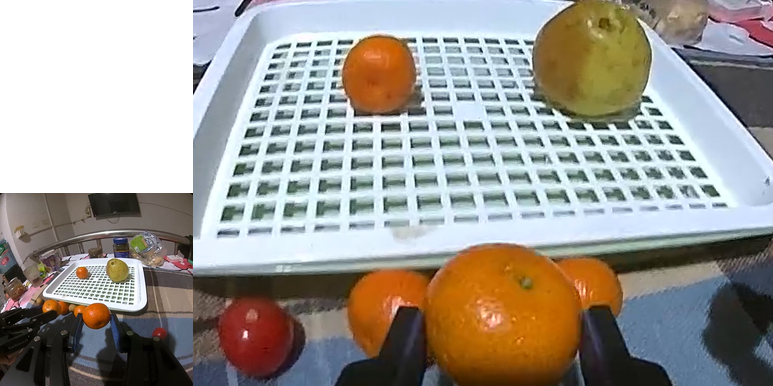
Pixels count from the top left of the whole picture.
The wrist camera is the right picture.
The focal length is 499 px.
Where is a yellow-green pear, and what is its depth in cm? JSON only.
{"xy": [591, 56], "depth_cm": 26.1}
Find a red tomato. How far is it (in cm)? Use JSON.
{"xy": [256, 334], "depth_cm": 15.4}
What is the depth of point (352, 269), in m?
0.173
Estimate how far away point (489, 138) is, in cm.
27.6
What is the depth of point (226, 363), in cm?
16.5
